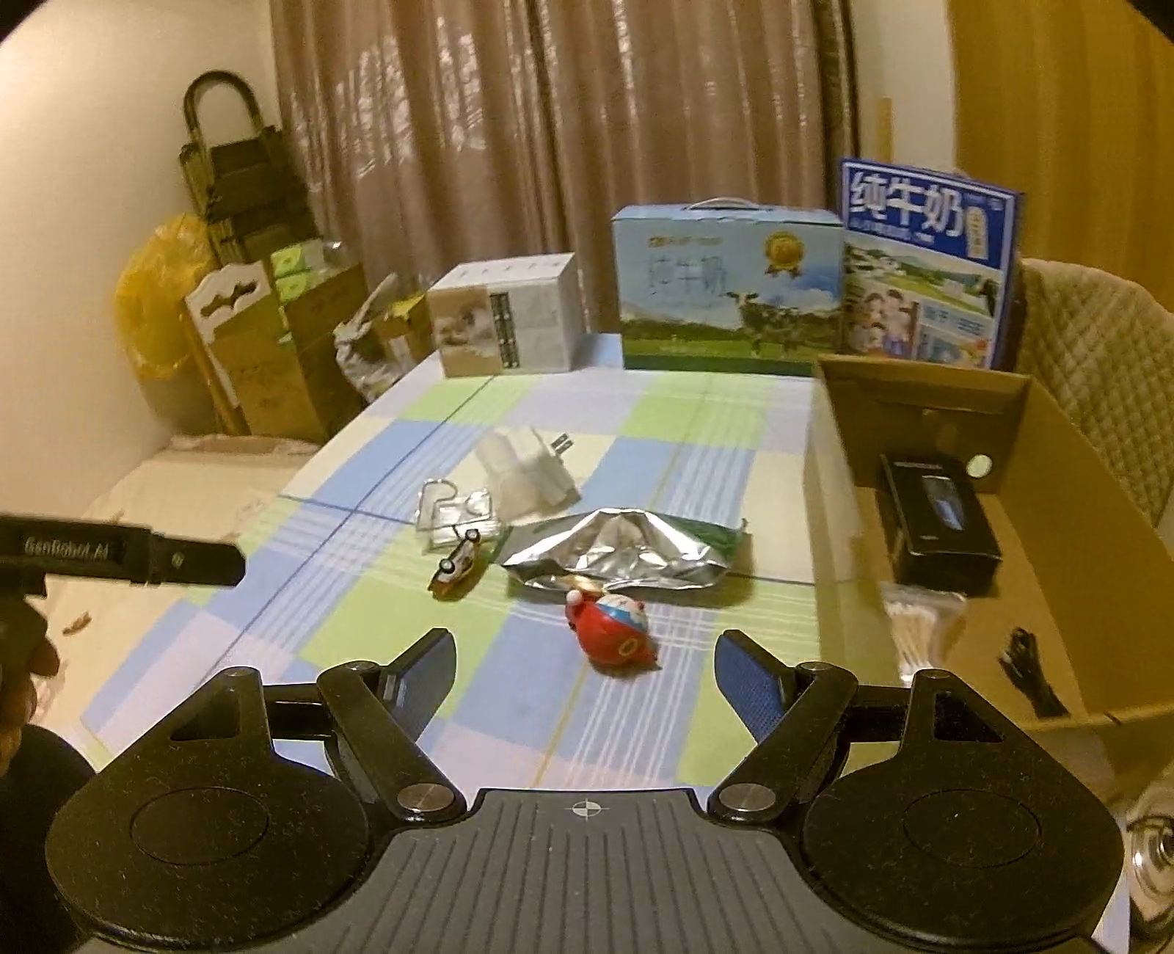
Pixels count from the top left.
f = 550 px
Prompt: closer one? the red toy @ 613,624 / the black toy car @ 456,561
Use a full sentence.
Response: Checking the red toy @ 613,624 against the black toy car @ 456,561, the one with less depth is the red toy.

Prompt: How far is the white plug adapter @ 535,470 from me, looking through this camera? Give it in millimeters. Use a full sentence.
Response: The white plug adapter @ 535,470 lies at roughly 457 millimeters from the camera.

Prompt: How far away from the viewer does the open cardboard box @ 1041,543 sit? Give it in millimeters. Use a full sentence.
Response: The open cardboard box @ 1041,543 appears at a camera distance of 337 millimeters.

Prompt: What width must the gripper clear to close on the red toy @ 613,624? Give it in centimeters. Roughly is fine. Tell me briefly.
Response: The red toy @ 613,624 is roughly 5 centimeters across.

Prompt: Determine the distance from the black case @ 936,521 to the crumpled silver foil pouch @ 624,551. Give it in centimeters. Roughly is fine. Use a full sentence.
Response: Measured in 3D, the distance from the black case @ 936,521 to the crumpled silver foil pouch @ 624,551 is 24 centimeters.

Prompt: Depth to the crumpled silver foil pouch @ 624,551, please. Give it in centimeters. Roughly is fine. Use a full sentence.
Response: Looking through the camera, the crumpled silver foil pouch @ 624,551 is about 40 centimeters away.

